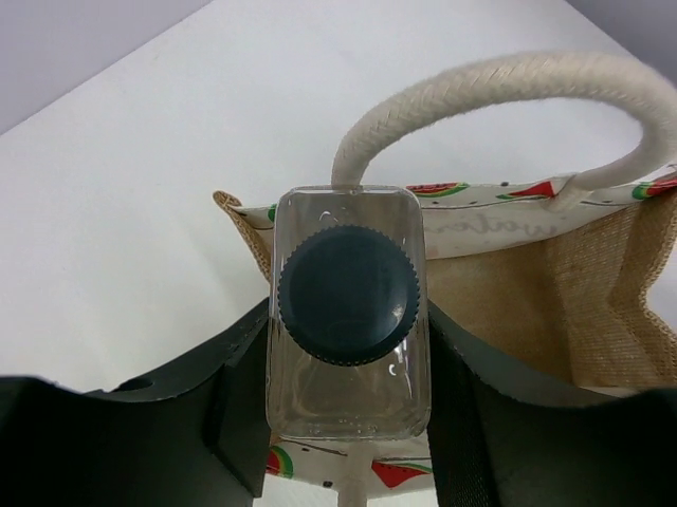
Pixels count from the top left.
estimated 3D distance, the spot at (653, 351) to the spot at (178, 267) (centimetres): 32.9
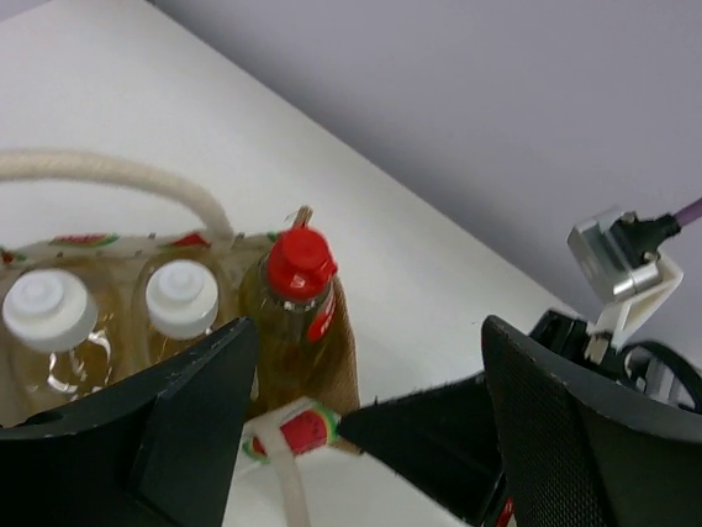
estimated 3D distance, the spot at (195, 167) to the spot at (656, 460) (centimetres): 45.8
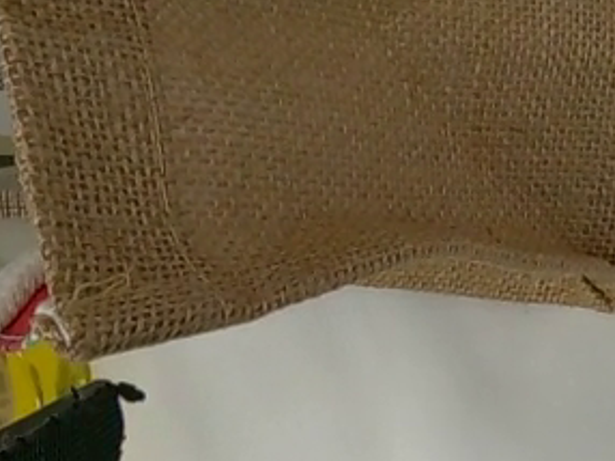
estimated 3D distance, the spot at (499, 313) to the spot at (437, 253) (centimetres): 10.2
